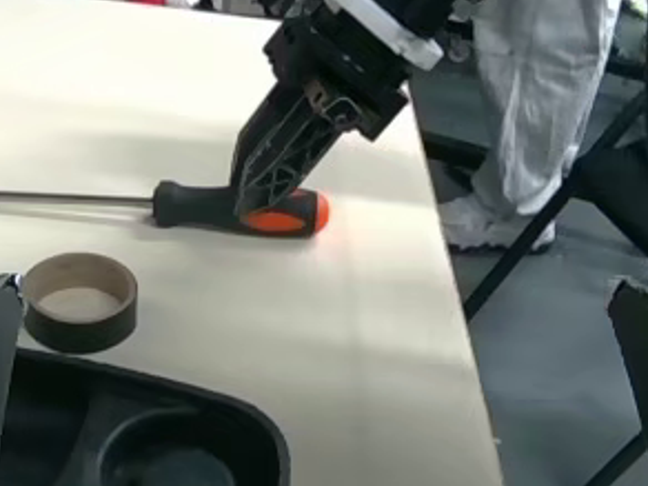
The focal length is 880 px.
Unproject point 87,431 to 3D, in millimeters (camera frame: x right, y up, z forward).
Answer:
(-80, -64, 291)

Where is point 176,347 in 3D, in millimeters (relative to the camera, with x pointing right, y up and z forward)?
(-63, -44, 372)

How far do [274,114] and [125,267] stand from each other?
0.103m

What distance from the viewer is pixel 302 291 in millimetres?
422

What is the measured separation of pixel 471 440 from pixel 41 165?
0.280 meters

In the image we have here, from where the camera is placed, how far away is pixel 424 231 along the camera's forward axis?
0.490m

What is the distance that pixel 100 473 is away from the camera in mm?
277

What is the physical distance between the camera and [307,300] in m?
0.417

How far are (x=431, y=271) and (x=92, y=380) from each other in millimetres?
206

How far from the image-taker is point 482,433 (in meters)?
0.362

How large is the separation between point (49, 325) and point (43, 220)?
10.0 cm

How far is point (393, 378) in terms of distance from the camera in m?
0.381

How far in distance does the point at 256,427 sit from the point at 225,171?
0.235 m

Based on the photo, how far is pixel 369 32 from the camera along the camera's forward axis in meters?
0.397

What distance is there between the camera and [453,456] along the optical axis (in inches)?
13.67

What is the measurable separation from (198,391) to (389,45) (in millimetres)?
183

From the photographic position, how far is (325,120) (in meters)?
0.421

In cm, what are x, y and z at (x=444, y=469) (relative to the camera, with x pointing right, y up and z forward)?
(4.6, -8.7, 34.0)
